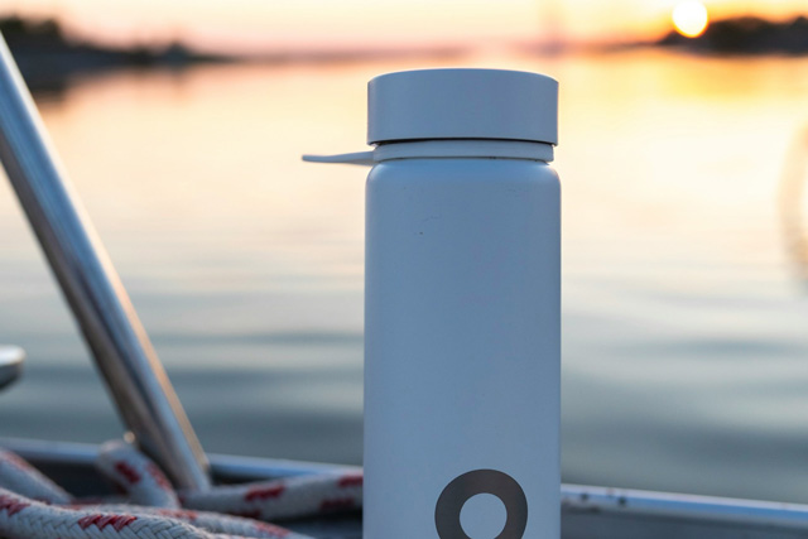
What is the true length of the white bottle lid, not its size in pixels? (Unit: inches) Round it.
Roughly 3 inches
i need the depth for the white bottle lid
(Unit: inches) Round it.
Roughly 20 inches
